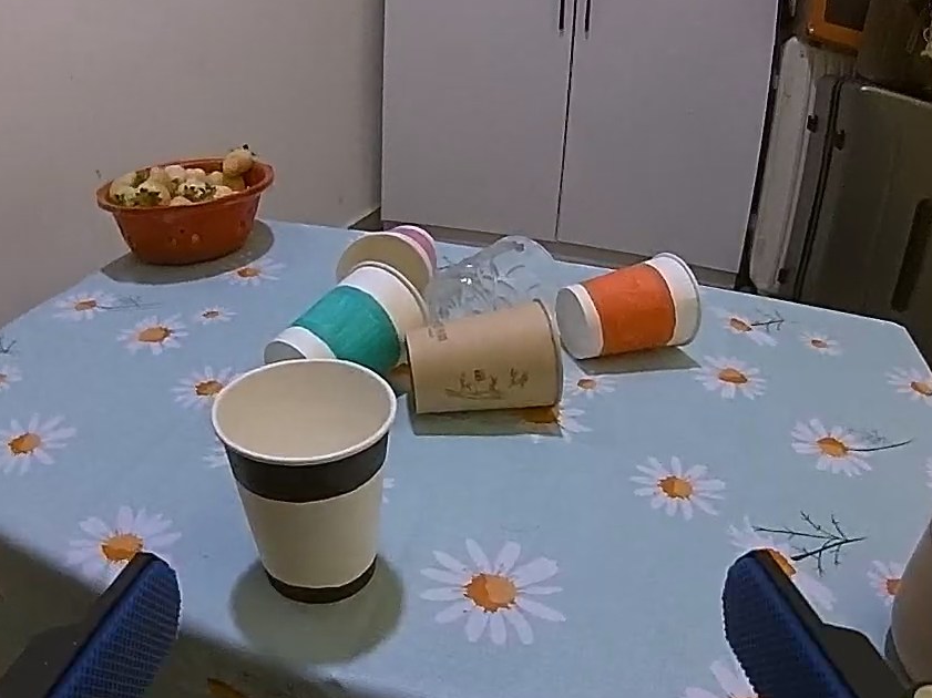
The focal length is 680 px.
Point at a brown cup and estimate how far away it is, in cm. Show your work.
Position in the image: (488, 360)
Edges: (410, 369), (560, 351)
Span in the image = √((560 − 410)² + (369 − 351)²) = 151 px
Physical span ≈ 8.8 cm
Distance from the camera = focal length × physical span ÷ span in the image = 680 × 8.8 ÷ 151 = 39.6 cm
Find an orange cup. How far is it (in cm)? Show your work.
Position in the image: (648, 305)
Edges: (623, 269), (634, 350)
Span in the image = √((634 − 623)² + (350 − 269)²) = 82 px
Physical span ≈ 6.0 cm
Distance from the camera = focal length × physical span ÷ span in the image = 680 × 6.0 ÷ 82 = 49.8 cm
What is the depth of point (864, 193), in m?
1.040
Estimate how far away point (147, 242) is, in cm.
60.7
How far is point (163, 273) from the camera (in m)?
0.618
